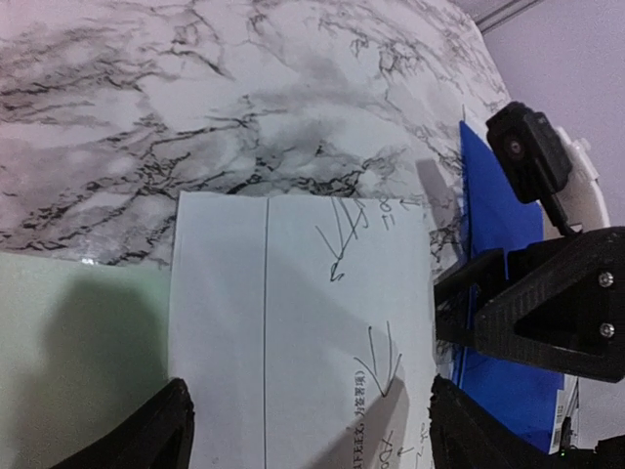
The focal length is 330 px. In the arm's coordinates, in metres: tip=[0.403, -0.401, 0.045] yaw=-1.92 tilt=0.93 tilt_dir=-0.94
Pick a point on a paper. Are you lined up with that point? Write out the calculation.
Paper: pixel (303, 310)
Going straight down, the gripper lands at: (274, 390)
Gap right in the picture ≈ 0.011 m
Gap up in the picture ≈ 0.031 m
Picture right, in the arm's axes = (cos(yaw), sin(yaw)) = (cos(-1.92), sin(-1.92)) = (-0.342, -0.940)
Picture up, in the arm's axes = (-sin(yaw), cos(yaw)) = (0.940, -0.342)
Move = gap right × picture right + gap up × picture up = 0.011 × (-0.342, -0.940) + 0.031 × (0.940, -0.342) = (0.025, -0.021) m
Target = tip + move = (0.403, -0.401) + (0.025, -0.021) = (0.428, -0.422) m
Distance to move = √(0.025² + (-0.021)²) = 0.033 m
Lined up (within 0.02 m)? 0.033 ≥ 0.02, so no
